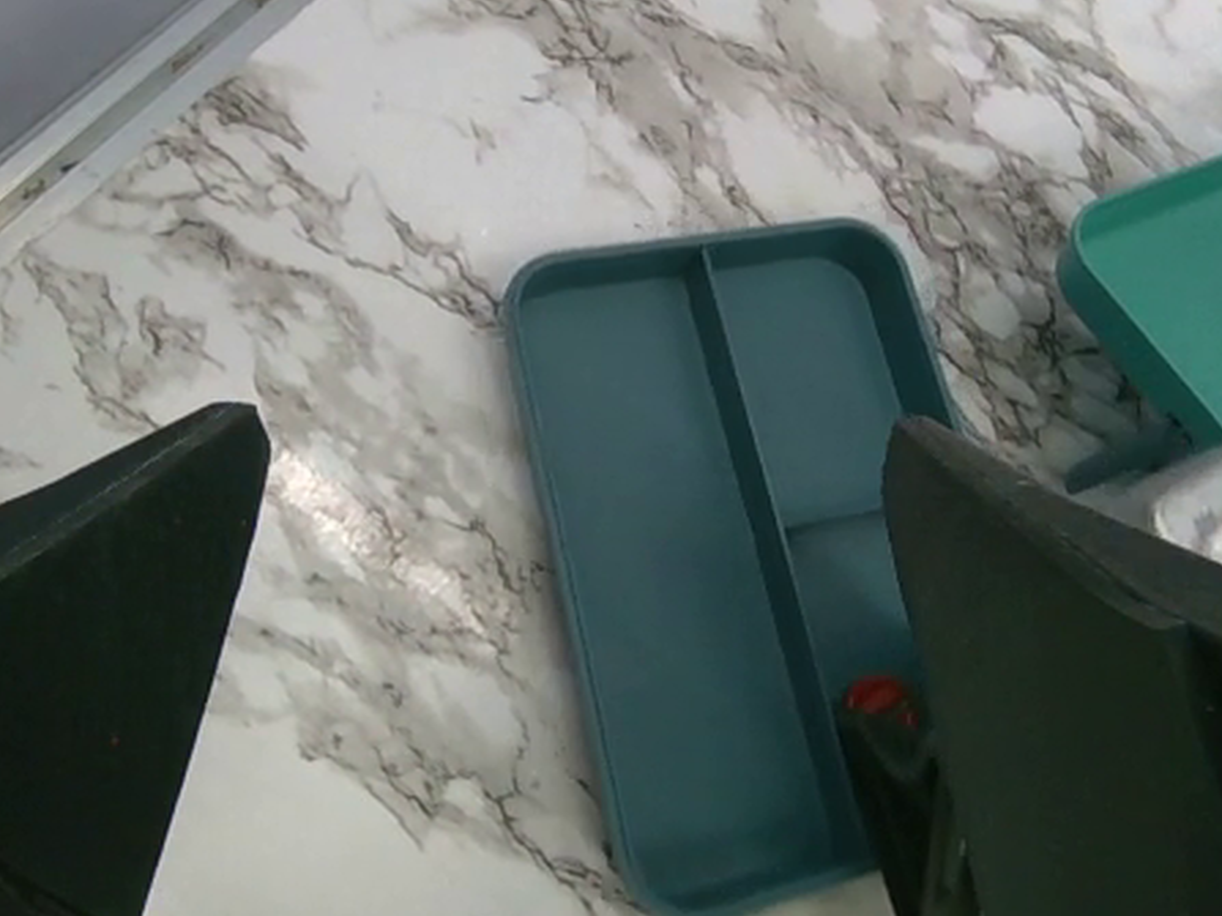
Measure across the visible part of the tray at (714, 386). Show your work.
True span ≈ 22.1 cm
Edges: (700, 239), (833, 879)
Apparent span = √((833 - 700)² + (879 - 239)²) = 654 px
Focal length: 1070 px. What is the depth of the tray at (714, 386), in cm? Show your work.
Depth = focal length × true span / apparent span = 1070 × 22.1 / 654 = 36.2 cm
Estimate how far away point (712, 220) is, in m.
0.426
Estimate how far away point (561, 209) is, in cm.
41.2
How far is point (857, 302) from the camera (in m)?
0.427
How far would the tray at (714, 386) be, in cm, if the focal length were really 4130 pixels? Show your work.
Depth = focal length × true span / apparent span = 4130 × 22.1 / 654 = 139.6 cm
